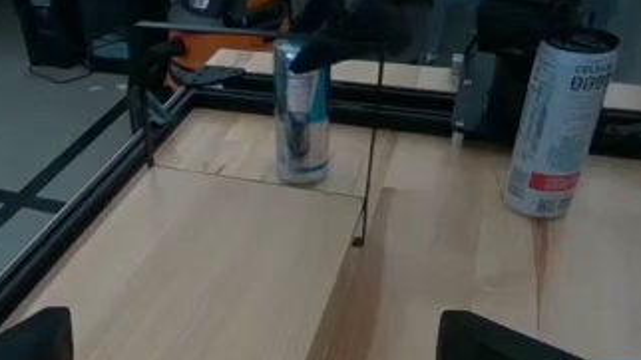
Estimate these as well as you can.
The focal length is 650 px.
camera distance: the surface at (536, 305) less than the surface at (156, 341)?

No

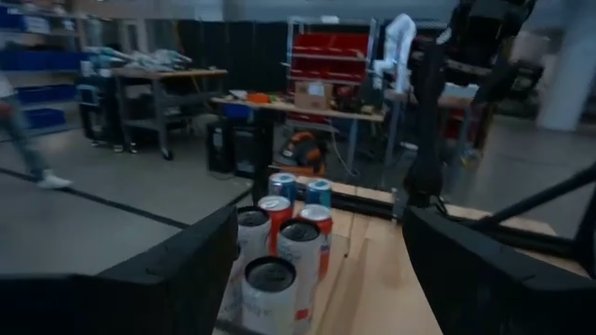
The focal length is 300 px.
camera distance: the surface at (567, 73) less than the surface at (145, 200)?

No

